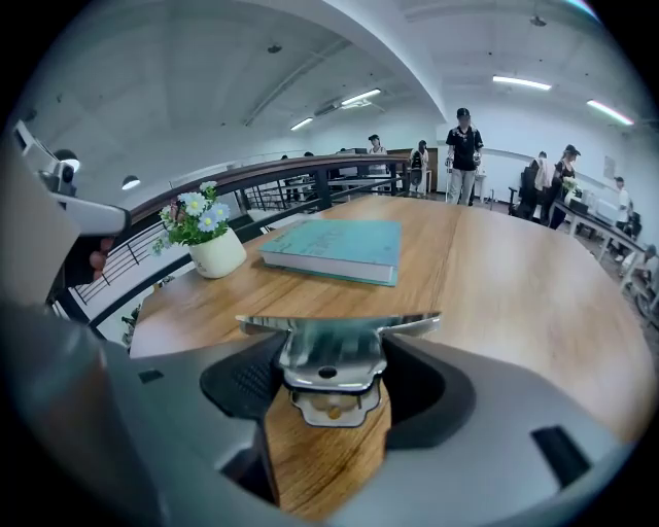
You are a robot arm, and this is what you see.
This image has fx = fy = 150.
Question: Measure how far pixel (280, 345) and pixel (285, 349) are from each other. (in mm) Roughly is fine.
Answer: 5

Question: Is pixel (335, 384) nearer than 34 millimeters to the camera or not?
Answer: no

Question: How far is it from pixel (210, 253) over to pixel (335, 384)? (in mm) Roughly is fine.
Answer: 306

